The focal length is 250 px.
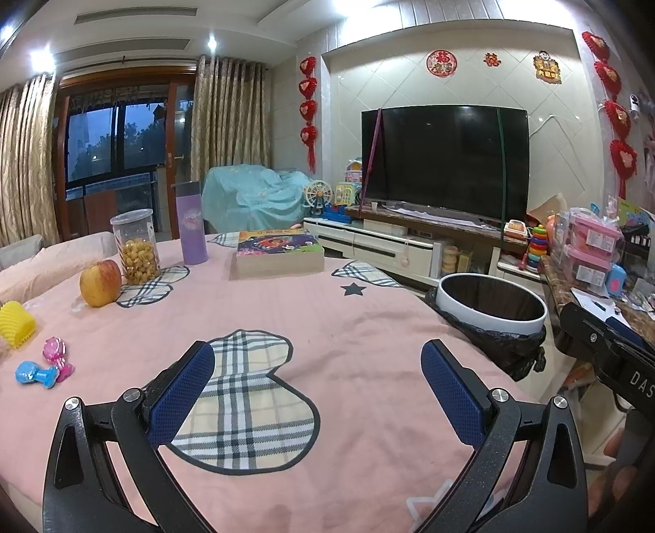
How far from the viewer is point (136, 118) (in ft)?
8.14

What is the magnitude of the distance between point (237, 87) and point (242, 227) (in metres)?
1.76

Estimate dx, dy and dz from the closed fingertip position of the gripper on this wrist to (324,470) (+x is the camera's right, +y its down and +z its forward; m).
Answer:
(0.007, 0.111, 0.010)

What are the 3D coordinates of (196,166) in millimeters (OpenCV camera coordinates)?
(-1232, -1066, 2241)

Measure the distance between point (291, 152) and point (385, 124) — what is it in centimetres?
129.7

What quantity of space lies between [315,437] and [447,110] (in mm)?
1708

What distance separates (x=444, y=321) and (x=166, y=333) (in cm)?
38.3

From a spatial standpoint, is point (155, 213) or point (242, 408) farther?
point (155, 213)

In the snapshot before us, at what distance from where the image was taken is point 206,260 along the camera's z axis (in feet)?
1.89

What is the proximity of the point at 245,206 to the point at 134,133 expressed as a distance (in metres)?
2.64

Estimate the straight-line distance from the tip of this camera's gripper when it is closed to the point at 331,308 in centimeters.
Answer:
24.7

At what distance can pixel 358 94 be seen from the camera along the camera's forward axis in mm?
1796

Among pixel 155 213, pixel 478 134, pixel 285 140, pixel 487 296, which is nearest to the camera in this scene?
pixel 487 296

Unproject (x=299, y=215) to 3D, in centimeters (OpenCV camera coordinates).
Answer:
(-14.2, -46.4, 210.8)

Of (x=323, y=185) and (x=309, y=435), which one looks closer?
(x=309, y=435)

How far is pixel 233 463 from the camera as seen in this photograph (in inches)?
5.54

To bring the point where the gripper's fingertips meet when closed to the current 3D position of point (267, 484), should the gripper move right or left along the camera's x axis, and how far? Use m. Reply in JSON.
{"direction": "left", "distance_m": 0.034}

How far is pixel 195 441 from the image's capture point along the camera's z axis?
0.15 meters

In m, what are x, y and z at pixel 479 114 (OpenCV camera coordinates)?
(0.955, -0.908, 1.028)

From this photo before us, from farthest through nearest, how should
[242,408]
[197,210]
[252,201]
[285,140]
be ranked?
[285,140] → [252,201] → [197,210] → [242,408]

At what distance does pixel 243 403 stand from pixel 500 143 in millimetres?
1589

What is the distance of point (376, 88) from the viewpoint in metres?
1.66

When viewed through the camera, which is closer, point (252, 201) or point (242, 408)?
point (242, 408)

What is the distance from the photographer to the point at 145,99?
2292mm

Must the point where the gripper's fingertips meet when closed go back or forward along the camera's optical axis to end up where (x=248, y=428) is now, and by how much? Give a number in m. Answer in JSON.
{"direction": "forward", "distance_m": 0.046}

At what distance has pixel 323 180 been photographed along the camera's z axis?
2.22m

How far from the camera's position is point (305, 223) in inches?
83.04
